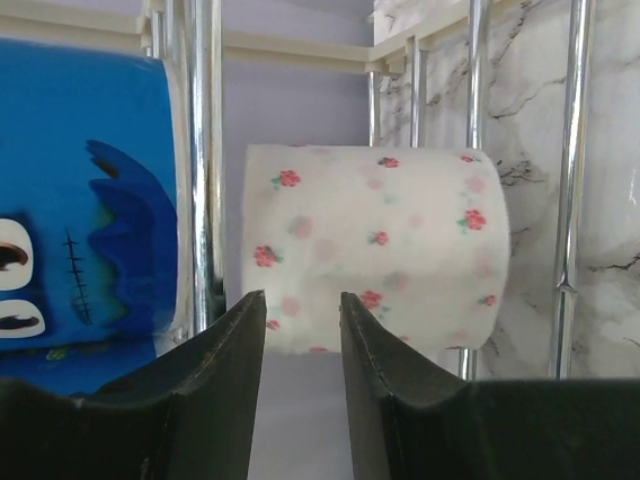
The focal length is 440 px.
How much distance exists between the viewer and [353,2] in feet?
1.299

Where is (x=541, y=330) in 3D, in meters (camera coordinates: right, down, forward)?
(0.123, 0.051, 0.244)

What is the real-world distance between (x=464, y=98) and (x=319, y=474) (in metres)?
0.358

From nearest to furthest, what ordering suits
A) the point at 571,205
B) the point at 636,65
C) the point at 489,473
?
the point at 489,473, the point at 636,65, the point at 571,205

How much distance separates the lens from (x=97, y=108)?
128mm

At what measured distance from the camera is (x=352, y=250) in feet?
0.598

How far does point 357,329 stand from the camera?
10.6cm

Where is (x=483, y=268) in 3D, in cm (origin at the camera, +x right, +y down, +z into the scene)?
(6.8, 1.2, 18.3)

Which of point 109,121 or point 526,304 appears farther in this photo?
point 526,304

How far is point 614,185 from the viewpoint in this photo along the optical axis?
0.206m

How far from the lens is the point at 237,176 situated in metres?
0.373

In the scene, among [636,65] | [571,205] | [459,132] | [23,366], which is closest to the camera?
[23,366]

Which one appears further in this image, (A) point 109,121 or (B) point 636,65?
(B) point 636,65

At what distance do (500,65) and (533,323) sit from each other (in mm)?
153

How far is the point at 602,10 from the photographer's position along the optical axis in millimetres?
210

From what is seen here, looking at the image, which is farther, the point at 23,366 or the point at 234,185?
the point at 234,185

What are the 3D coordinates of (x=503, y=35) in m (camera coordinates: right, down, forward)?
(0.109, -0.121, 0.262)

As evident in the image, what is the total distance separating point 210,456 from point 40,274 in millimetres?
85

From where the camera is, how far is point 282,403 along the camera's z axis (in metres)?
0.402

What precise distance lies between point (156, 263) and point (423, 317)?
112 millimetres

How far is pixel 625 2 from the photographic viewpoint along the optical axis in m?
0.201

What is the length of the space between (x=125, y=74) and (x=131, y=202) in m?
0.041

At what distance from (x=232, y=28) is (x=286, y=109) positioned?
0.082 m
